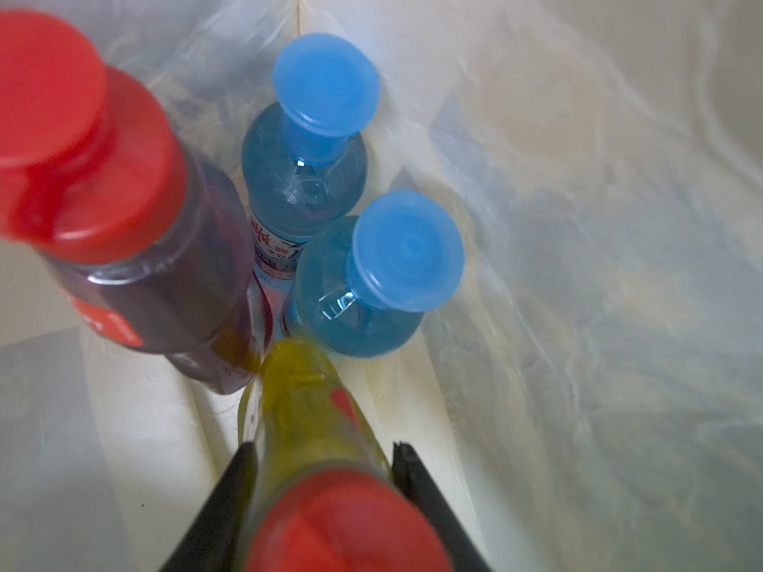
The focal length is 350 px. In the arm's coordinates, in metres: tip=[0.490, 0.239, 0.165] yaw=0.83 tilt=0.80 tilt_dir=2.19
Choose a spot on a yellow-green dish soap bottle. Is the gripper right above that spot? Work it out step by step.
Yellow-green dish soap bottle: pixel (304, 400)
Spot straight below the gripper: (335, 463)
Offset right in the image ~ -0.010 m
Offset up in the image ~ 0.015 m
Image right, in the arm's axes = (cos(yaw), sin(yaw)) = (cos(0.83), sin(0.83)) = (0.675, 0.738)
Image up, in the arm's axes = (-sin(yaw), cos(yaw)) = (-0.738, 0.675)
Move = offset right * image right + offset up * image up = -0.010 * (0.675, 0.738) + 0.015 * (-0.738, 0.675) = (-0.018, 0.003) m
Target = tip + move = (0.490, 0.239) + (-0.018, 0.003) = (0.472, 0.242) m
Length of the move = sqrt((-0.018)**2 + 0.003**2) = 0.018 m
Lined up (within 0.02 m)? 0.018 < 0.02, so yes
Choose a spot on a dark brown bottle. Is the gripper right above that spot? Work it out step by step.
Dark brown bottle: pixel (158, 276)
Spot straight below the gripper: (335, 463)
Offset right in the image ~ -0.042 m
Offset up in the image ~ 0.037 m
Image right, in the arm's axes = (cos(yaw), sin(yaw)) = (cos(0.83), sin(0.83)) = (0.675, 0.738)
Image up, in the arm's axes = (-sin(yaw), cos(yaw)) = (-0.738, 0.675)
Move = offset right * image right + offset up * image up = -0.042 * (0.675, 0.738) + 0.037 * (-0.738, 0.675) = (-0.056, -0.006) m
Target = tip + move = (0.490, 0.239) + (-0.056, -0.006) = (0.434, 0.233) m
Length of the move = sqrt((-0.056)**2 + (-0.006)**2) = 0.056 m
Lined up (within 0.02 m)? 0.056 >= 0.02, so no
